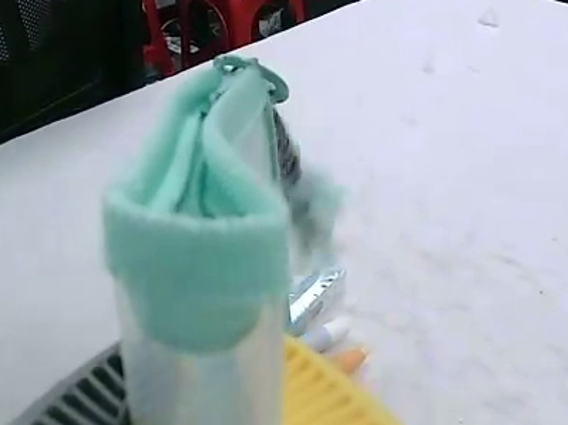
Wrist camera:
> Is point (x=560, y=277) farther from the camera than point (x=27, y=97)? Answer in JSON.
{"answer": false}
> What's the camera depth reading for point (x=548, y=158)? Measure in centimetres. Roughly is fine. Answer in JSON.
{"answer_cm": 47}
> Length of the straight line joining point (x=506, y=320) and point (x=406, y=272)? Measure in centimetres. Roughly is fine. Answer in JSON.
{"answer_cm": 6}
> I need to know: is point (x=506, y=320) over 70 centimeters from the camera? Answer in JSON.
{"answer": false}
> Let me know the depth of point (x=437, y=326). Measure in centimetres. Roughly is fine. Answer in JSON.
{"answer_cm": 35}
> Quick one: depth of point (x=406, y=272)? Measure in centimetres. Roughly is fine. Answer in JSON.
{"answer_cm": 38}
